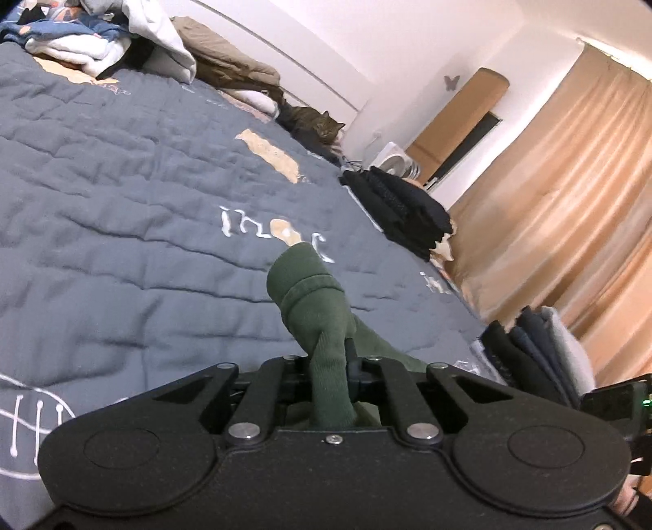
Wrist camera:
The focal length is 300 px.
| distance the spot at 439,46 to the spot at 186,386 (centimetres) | 236 |
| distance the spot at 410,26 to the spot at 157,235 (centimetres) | 205 |
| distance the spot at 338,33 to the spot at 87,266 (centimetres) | 178 |
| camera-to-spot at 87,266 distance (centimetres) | 15 |
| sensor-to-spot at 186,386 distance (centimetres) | 8 |
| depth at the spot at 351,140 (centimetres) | 191 |
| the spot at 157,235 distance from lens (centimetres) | 23 |
